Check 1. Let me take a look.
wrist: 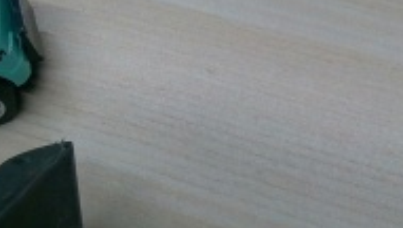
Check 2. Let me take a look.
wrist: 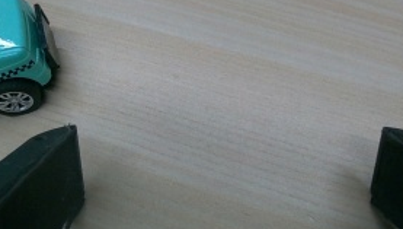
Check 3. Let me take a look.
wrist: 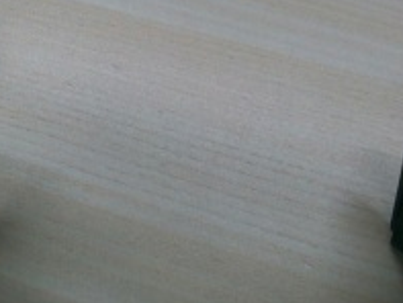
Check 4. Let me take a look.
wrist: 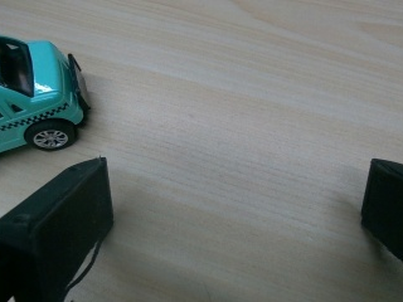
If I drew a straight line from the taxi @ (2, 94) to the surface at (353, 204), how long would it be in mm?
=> Just about 128 millimetres.
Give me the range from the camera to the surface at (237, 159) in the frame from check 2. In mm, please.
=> The camera is 106 millimetres from the surface at (237, 159) in the frame from check 2.
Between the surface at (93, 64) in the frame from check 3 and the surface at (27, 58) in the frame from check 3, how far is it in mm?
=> Estimated: 18 millimetres.
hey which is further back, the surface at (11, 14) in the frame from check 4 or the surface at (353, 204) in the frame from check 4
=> It would be the surface at (11, 14) in the frame from check 4.
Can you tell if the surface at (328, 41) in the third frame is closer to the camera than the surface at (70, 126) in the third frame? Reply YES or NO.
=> NO.
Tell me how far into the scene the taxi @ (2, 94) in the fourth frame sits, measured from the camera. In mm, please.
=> 91 millimetres from the camera.
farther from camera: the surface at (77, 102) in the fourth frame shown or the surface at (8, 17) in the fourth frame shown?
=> The surface at (8, 17) in the fourth frame shown, I'd say.
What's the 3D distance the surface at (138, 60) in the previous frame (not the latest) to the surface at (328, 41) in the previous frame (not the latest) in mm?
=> They're about 54 millimetres apart.
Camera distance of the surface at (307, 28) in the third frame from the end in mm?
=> 134 millimetres.
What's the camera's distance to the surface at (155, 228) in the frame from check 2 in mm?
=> It's roughly 95 millimetres from the lens.
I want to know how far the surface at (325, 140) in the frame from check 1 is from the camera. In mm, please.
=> The camera is 110 millimetres from the surface at (325, 140) in the frame from check 1.
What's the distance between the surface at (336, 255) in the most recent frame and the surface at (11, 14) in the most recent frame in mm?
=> Straight line: 201 millimetres.
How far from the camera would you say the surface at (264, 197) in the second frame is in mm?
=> Its depth is about 100 millimetres.
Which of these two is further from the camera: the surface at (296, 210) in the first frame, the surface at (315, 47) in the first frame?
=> The surface at (315, 47) in the first frame is the farther one.
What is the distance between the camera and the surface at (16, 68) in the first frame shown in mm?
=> Depth: 111 millimetres.
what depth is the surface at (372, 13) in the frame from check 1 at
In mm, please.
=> The depth is 128 millimetres.
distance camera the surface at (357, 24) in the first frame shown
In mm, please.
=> About 127 millimetres.
